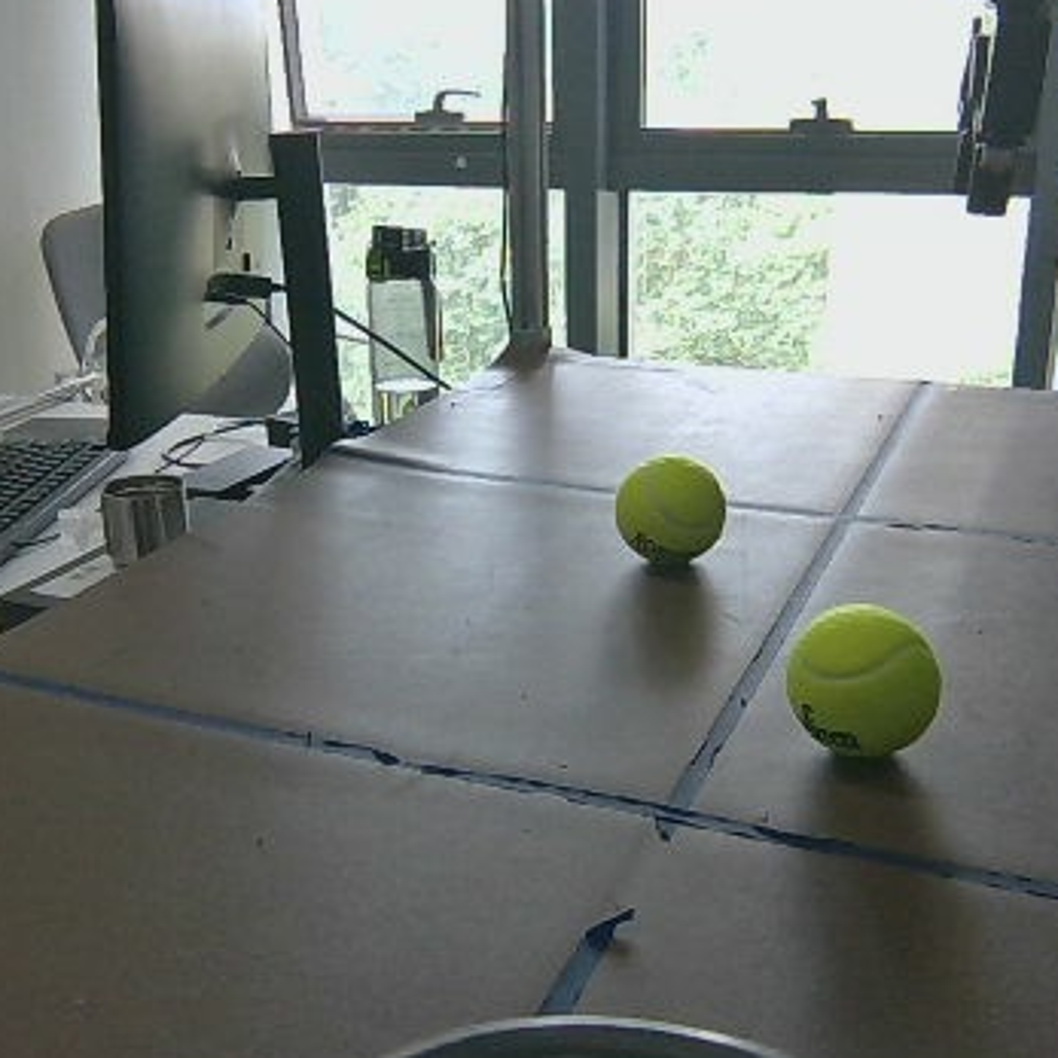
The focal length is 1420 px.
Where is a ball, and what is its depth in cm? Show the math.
Pixel: (867, 678)
Edges: (788, 681), (940, 681)
Size in pixels = 940 - 788 = 152 px
True size ≈ 6.5 cm
Depth = focal length × true size / size in pixels = 1420 × 6.5 / 152 = 60.7 cm
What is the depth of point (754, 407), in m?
1.229
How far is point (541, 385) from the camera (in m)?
1.317
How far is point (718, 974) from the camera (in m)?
0.496
